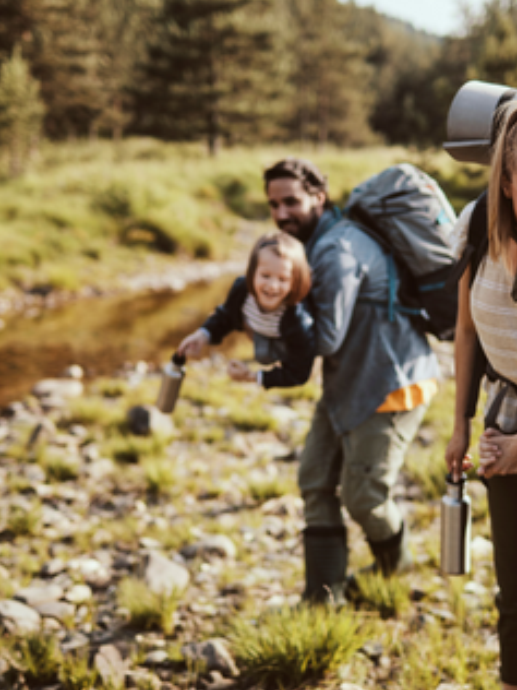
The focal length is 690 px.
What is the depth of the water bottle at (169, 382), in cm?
387.9
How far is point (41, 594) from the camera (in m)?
4.270
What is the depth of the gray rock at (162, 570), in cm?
435.9
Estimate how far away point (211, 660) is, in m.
3.523
